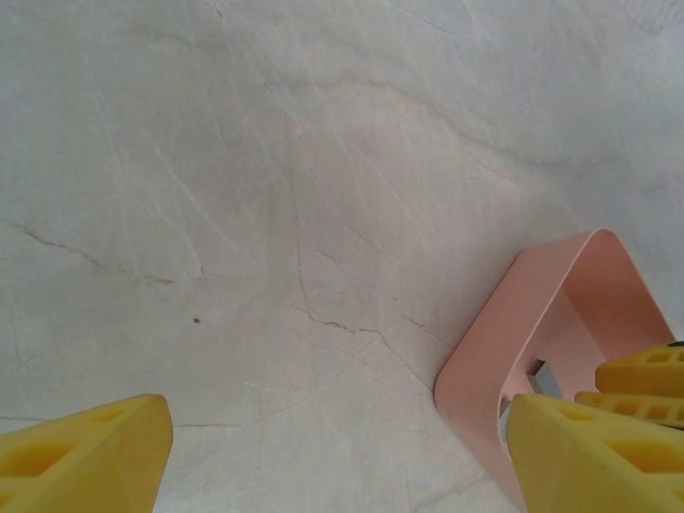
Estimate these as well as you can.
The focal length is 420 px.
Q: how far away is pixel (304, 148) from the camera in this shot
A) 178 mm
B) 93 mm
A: A
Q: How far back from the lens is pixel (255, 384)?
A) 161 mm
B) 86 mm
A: A
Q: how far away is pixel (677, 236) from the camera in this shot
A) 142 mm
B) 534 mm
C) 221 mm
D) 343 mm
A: D
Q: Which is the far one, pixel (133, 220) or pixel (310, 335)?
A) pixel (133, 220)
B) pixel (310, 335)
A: B
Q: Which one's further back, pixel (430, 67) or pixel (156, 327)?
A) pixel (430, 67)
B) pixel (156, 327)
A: A
